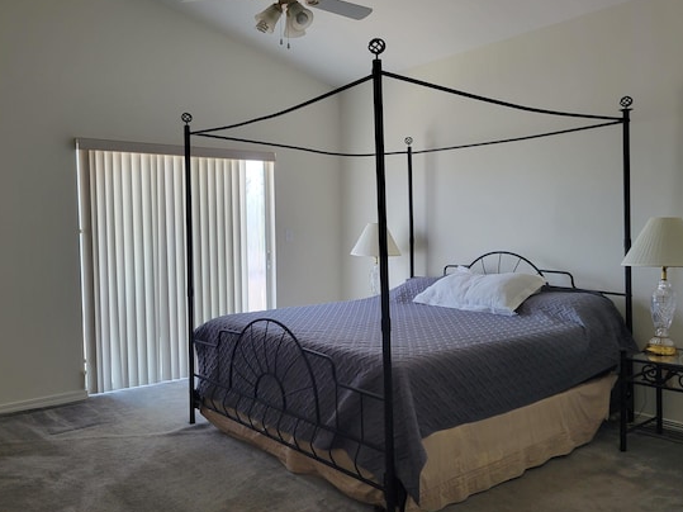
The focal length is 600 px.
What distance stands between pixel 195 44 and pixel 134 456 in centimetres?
323

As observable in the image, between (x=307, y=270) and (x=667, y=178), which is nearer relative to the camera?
(x=667, y=178)

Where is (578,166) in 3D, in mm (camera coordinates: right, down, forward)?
(1535, -578, 3963)

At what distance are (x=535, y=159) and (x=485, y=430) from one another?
2.16 m

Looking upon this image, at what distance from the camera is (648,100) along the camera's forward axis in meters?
3.62

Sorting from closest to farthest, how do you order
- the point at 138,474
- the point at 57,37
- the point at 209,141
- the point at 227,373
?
the point at 138,474 → the point at 227,373 → the point at 57,37 → the point at 209,141

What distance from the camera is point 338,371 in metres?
2.78

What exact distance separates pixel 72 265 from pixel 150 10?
6.66ft

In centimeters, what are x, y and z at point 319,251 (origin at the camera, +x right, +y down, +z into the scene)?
(-21, -4, 574)

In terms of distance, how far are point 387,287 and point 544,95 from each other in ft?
7.88

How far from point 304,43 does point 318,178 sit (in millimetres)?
1241

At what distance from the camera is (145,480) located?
9.57 feet

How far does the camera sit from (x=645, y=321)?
367 centimetres

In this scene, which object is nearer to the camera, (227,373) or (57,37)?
(227,373)

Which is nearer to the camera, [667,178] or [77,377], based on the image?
[667,178]

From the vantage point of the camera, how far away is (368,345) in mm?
2896

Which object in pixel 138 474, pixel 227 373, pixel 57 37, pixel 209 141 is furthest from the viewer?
pixel 209 141

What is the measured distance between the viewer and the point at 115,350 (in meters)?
4.53

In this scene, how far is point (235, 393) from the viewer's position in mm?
3436

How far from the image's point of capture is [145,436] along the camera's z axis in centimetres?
354

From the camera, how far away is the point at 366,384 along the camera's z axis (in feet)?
8.53

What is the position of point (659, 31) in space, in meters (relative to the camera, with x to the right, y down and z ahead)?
(1.83, -1.29, 3.54)

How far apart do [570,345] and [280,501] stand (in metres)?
1.73
